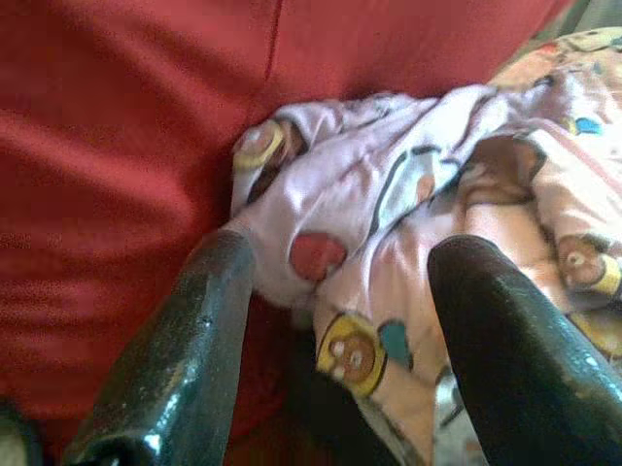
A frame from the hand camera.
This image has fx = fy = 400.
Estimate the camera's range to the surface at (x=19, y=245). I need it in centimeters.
approx. 28.2 centimeters

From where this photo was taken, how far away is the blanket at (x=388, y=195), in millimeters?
approx. 402 millimeters

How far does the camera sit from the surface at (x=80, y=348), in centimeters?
approx. 37.8 centimeters

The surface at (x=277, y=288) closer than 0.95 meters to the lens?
yes

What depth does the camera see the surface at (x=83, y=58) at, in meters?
approx. 0.215 meters

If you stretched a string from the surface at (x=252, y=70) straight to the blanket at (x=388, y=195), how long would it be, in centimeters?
approx. 18.1 centimeters

